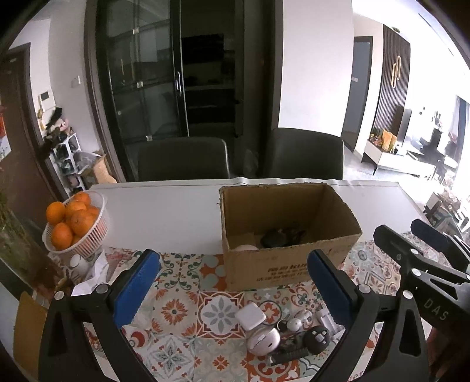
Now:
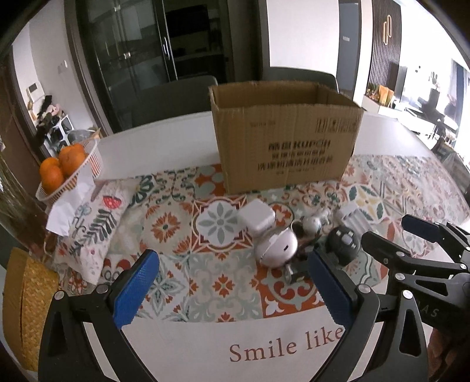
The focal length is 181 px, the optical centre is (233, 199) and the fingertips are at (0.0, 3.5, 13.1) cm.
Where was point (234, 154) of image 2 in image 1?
[239, 272]
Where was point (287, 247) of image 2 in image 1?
[271, 344]
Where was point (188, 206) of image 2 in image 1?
[193, 296]
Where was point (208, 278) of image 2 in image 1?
[209, 357]
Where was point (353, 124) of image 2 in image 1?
[348, 246]
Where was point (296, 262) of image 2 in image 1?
[276, 354]
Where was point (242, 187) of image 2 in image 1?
[242, 288]
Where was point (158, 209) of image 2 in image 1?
[167, 293]
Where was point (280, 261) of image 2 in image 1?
[264, 353]
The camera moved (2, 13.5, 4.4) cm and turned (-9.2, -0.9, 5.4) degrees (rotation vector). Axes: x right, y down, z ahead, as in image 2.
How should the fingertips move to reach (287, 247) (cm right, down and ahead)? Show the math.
Match in image 1: (271, 344)
Lens distortion: too large to triangulate
Depth ≈ 21.6 cm
Right of the camera ≈ 6.9 cm
Down from the camera ≈ 6.0 cm
From the fingertips = (right, down, depth) - fingertips = (6.9, 6.0, 21.6) - (0.0, 3.5, 13.1) = (6.9, 2.5, 8.5) cm
If I closed now, would that point be between the fingertips? no
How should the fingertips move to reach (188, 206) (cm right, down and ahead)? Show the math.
Match in image 1: (193, 296)
Lens distortion: too large to triangulate
Depth ≈ 30.9 cm
Right of the camera ≈ -7.8 cm
Down from the camera ≈ 1.1 cm
From the fingertips = (right, down, depth) - fingertips = (-7.8, 1.1, 30.9) - (0.0, 3.5, 13.1) = (-7.8, -2.4, 17.8) cm
If I closed now, would that point be between the fingertips? no
